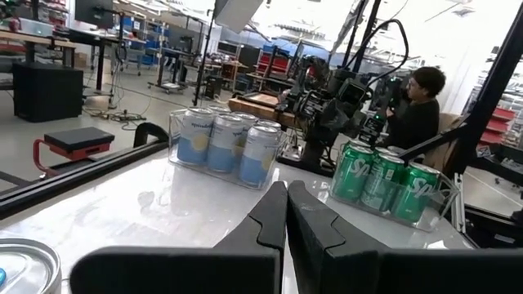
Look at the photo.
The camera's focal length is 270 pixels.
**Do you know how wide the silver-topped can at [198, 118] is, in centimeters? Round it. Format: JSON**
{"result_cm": 6}

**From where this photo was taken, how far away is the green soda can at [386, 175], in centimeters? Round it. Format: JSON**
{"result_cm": 57}

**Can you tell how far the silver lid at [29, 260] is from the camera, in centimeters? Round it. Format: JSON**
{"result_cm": 28}

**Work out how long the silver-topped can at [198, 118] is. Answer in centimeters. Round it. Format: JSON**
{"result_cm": 12}

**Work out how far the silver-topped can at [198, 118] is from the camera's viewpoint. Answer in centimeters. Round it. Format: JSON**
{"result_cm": 57}

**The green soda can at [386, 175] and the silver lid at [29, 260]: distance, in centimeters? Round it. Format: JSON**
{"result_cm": 59}

